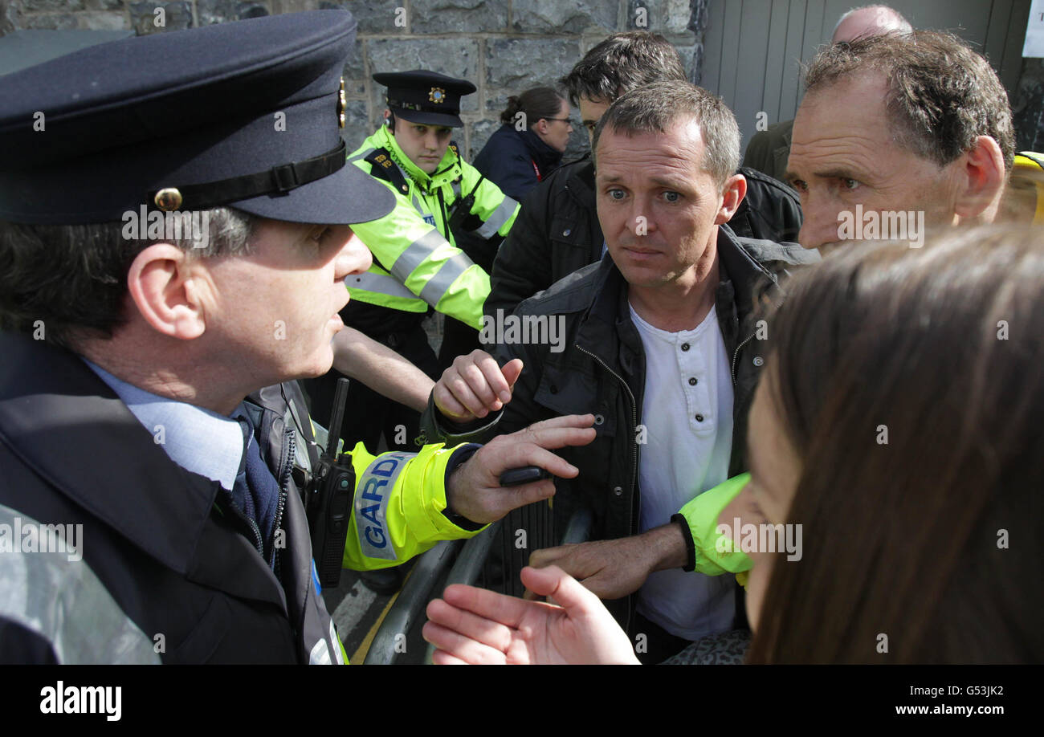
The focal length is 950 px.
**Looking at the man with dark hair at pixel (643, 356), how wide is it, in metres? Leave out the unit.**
0.4

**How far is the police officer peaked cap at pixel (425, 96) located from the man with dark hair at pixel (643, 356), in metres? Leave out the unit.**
1.1

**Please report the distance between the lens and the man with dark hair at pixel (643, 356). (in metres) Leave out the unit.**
1.4

